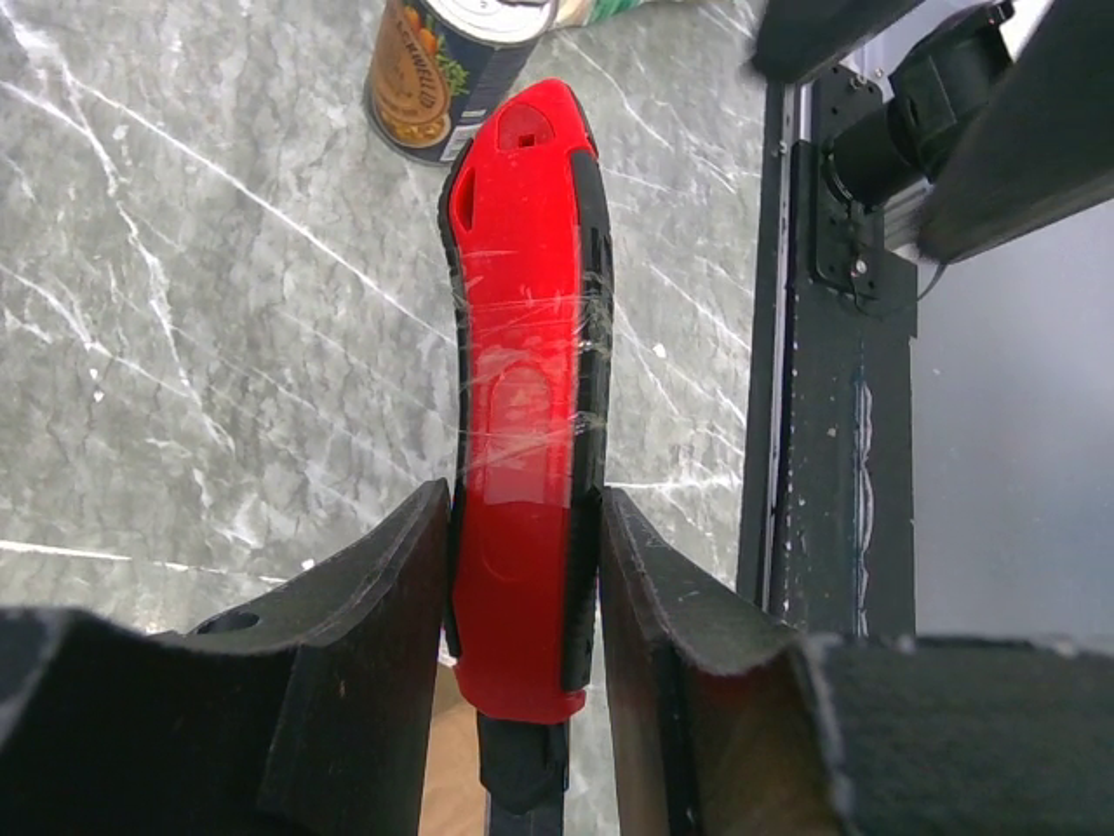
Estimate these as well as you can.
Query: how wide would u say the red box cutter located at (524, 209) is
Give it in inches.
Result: 1.2 in.
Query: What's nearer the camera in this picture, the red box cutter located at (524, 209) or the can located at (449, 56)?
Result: The red box cutter.
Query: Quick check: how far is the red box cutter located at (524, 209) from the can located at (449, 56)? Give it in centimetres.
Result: 20.1 cm.
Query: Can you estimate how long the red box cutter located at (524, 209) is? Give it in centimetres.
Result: 14.0 cm.
